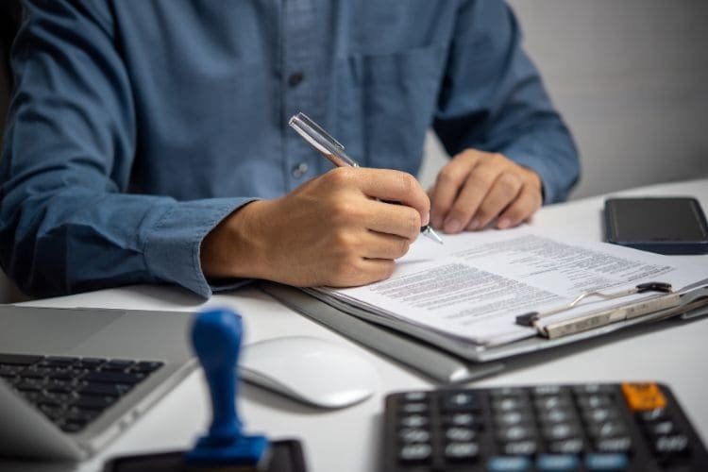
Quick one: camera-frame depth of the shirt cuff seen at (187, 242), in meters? 0.831m
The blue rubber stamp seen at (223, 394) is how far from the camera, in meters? 0.569m
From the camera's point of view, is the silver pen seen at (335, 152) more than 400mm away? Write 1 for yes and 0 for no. 1
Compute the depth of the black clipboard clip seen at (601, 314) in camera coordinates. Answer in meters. 0.714m
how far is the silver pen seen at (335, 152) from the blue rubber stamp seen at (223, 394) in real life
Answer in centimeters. 33.1cm
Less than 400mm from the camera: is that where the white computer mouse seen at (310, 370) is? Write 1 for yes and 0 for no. 0
